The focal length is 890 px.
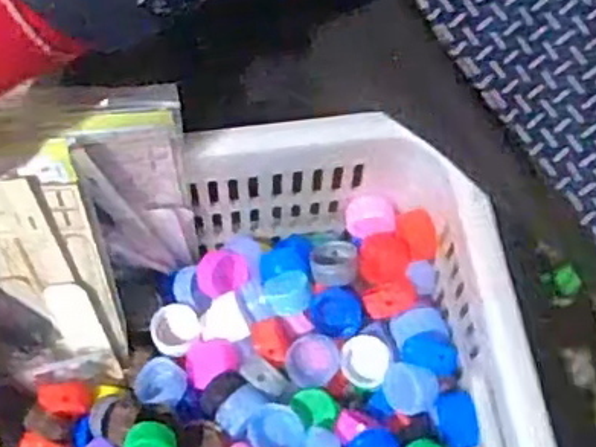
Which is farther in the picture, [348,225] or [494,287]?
[348,225]

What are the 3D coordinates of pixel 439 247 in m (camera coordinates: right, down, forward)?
(0.086, 0.015, 0.563)

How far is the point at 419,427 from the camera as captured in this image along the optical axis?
559 millimetres

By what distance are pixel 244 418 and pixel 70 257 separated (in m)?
0.144

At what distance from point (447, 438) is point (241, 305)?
0.153 metres

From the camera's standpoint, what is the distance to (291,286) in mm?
595

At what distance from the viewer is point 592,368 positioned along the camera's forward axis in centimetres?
79.3

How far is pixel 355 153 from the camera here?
544 mm

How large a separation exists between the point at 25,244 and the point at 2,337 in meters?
0.072

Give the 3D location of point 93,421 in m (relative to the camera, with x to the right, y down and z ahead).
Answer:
(-0.131, 0.126, 0.561)

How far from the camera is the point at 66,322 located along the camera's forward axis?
558 millimetres

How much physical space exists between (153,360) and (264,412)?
0.085 metres

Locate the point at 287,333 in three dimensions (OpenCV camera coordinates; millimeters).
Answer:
(-8, 72, 593)

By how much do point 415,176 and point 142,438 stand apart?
229mm

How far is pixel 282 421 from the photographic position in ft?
1.806

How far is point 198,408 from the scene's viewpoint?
1.832 feet

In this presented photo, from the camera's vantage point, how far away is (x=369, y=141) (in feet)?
1.742

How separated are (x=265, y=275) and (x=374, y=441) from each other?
5.21 inches

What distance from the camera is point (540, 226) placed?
508 mm
